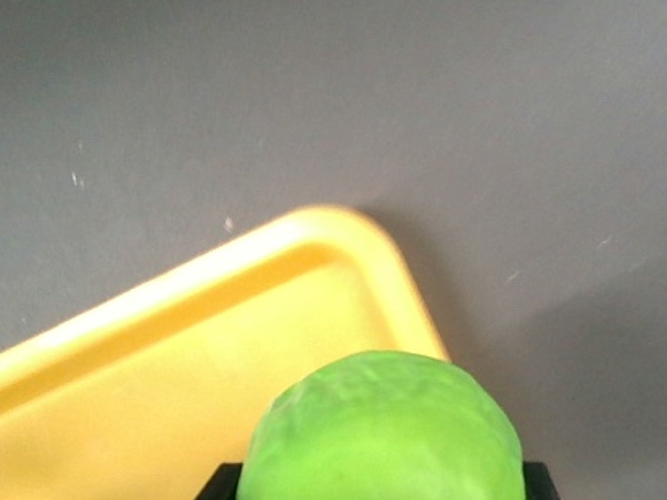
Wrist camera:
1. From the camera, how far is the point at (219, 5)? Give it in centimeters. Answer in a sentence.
That's 30.0cm.
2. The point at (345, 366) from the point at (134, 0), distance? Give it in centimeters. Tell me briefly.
Just about 23.1cm.
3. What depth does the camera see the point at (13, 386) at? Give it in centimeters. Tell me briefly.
About 31.6cm.
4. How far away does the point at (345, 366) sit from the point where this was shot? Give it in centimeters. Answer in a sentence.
It's 15.8cm away.
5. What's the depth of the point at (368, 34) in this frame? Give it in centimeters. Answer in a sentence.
I'd say 28.4cm.
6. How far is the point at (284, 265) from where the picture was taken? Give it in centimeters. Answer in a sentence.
It's 28.6cm away.
